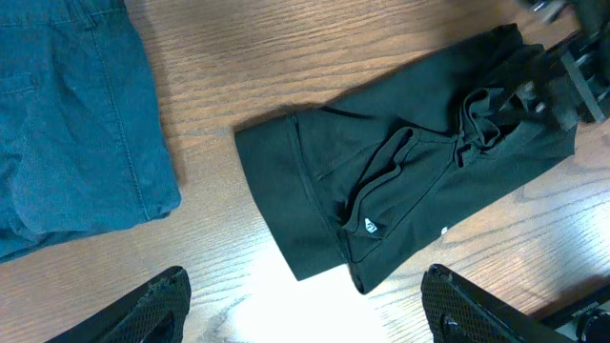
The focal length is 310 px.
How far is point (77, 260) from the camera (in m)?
0.335
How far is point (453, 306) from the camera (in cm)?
7.7
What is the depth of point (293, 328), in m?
0.374
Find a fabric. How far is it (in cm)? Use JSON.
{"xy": [376, 167], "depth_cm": 37.0}
